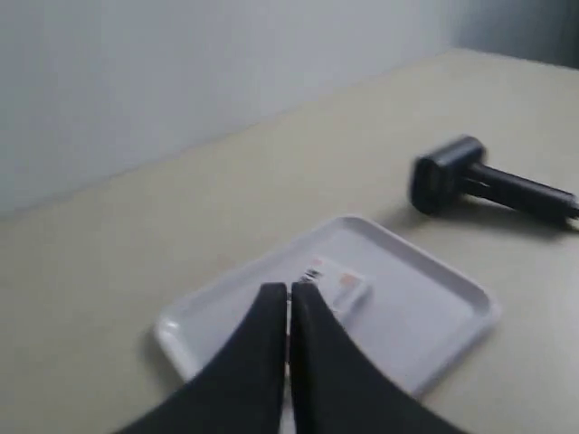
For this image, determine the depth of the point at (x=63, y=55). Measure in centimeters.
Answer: Around 54.8 centimeters
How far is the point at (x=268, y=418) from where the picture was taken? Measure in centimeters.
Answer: Around 6.1 centimeters
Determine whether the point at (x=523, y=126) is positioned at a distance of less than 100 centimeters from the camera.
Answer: Yes
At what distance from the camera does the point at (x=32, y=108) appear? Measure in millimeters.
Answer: Around 552 millimeters
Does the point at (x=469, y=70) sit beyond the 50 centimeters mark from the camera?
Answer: Yes
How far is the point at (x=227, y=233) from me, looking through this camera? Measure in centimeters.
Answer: Around 52.6 centimeters
